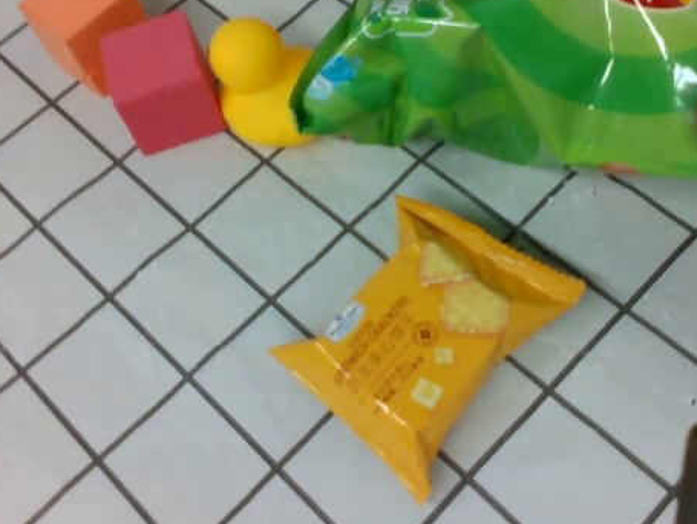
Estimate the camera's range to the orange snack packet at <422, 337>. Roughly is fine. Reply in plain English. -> I'd estimate 286 mm.
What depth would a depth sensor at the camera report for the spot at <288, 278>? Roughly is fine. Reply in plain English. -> The spot at <288, 278> sits about 335 mm away.
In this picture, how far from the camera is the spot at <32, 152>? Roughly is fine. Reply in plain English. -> 383 mm or so.
